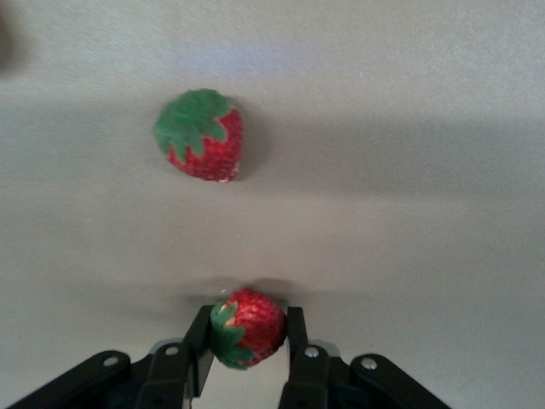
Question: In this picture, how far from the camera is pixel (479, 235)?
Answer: 5.8 in

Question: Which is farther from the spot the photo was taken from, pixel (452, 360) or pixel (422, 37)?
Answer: pixel (452, 360)

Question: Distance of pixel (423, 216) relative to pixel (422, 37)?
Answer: 2.8 in

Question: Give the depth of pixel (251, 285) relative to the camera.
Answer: 6.2 in

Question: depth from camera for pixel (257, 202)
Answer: 5.6 in

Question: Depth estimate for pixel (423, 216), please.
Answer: 5.7 in

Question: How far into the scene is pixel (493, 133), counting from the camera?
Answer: 5.2 in

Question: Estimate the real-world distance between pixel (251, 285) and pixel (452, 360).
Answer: 4.4 in

